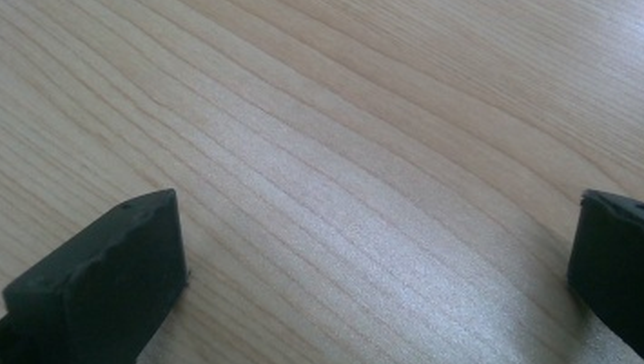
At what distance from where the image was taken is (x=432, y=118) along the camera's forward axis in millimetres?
116

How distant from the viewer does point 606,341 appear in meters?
0.088

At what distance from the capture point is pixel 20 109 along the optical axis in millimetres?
124

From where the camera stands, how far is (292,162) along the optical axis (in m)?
0.112

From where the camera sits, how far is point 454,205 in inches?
4.10

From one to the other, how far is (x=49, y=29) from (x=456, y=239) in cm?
14.9

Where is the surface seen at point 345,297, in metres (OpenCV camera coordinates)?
(0.006, 0.028, 0.096)

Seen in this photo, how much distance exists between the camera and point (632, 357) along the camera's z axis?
87mm

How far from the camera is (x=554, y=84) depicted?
0.393 ft

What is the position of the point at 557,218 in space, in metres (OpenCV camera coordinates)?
(0.063, 0.010, 0.101)

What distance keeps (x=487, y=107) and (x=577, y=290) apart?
5.7 centimetres

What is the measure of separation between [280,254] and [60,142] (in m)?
0.074

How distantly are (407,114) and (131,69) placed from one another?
89mm

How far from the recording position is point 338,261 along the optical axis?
9.9cm

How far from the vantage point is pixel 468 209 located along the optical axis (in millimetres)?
104

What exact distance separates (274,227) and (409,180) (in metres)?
0.039

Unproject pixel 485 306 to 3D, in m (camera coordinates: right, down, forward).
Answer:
(0.039, 0.030, 0.093)

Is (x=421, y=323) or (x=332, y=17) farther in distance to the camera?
(x=332, y=17)

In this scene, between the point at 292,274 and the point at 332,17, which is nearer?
the point at 292,274

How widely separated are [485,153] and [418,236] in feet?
0.107

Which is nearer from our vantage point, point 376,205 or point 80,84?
point 376,205
